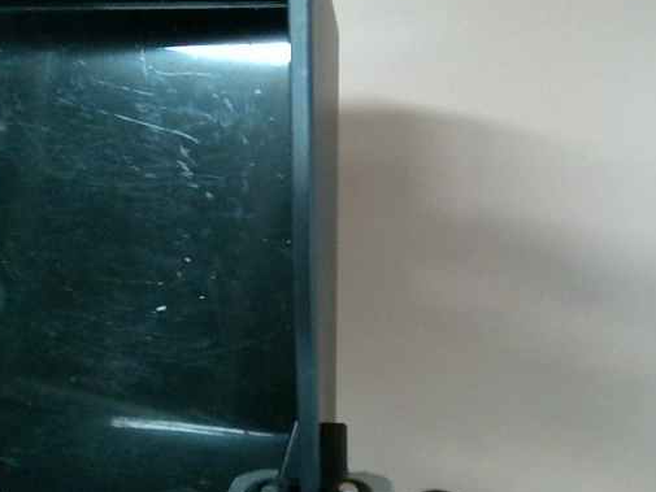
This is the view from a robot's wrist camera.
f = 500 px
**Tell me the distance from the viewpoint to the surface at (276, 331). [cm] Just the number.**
22.2

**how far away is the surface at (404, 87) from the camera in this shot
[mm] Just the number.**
297

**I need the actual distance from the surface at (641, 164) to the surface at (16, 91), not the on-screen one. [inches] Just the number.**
12.5

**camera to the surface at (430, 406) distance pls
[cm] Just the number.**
33.8

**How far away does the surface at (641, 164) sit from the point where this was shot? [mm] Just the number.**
282

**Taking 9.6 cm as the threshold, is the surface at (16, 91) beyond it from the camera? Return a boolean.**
True

